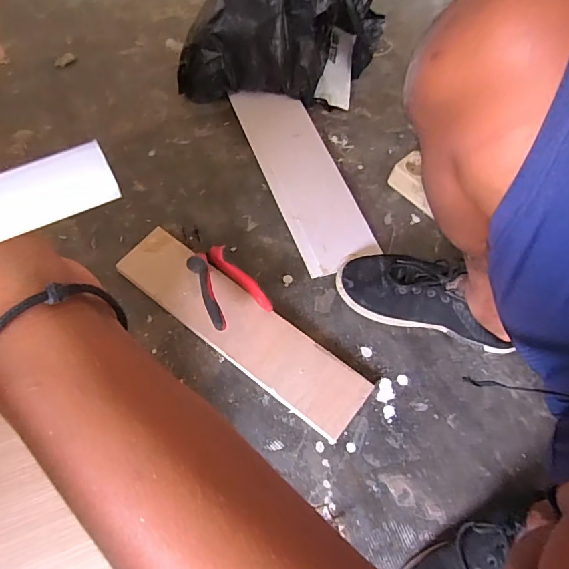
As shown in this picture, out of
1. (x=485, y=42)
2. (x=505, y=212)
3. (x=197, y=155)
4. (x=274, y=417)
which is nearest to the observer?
(x=485, y=42)

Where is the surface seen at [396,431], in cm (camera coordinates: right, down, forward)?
(14.5, 19.7, 57.2)

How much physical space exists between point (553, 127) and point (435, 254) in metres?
0.425

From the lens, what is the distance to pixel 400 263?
643 millimetres

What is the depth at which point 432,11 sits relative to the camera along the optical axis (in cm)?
103.4

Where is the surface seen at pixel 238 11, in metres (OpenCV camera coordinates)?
(-0.079, -0.426, 0.716)

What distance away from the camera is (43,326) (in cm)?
11.3

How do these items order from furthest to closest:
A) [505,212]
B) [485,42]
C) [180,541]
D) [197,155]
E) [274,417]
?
[197,155] > [274,417] > [505,212] > [485,42] > [180,541]

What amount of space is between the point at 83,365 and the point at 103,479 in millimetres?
31

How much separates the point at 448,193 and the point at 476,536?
0.371 m

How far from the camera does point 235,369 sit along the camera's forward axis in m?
0.583

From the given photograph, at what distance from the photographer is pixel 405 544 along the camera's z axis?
1.667 ft

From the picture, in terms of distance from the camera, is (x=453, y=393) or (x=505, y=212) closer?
(x=505, y=212)

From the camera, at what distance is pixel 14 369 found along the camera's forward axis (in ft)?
0.348

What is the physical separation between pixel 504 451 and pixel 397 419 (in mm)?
141

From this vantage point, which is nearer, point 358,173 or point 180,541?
point 180,541

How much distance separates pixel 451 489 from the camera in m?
0.547

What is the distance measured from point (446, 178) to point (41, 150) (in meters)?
0.702

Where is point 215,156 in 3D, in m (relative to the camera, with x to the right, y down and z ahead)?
(-0.125, -0.219, 0.764)

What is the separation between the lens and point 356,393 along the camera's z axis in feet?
1.869

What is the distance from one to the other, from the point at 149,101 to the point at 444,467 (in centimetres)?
78.5

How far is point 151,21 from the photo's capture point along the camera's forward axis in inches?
36.56

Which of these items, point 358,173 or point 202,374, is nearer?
point 202,374
